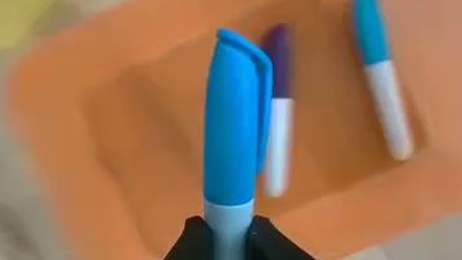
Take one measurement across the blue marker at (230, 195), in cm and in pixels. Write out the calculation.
True size ≈ 1.2 cm
Endpoints: (203, 193), (254, 198)
Apparent size = √((254 − 203)² + (198 − 193)²) = 51 px
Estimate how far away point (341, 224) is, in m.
0.226
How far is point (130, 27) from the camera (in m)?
0.226
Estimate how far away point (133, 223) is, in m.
0.236
